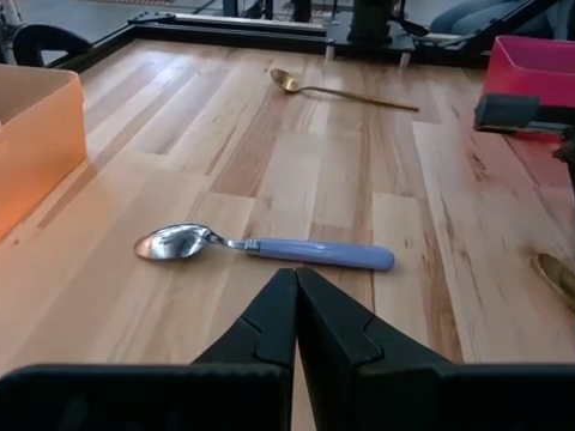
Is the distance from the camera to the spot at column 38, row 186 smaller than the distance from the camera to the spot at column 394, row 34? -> Yes.
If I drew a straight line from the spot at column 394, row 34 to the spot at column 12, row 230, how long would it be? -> 22.2 inches.
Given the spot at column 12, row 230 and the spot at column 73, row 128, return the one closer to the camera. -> The spot at column 12, row 230.
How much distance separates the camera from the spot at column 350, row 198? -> 12.1 inches.
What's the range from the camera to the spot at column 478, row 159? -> 14.4 inches.
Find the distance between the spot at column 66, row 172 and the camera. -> 12.0 inches.
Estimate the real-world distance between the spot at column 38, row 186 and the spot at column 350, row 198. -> 9.3 inches.
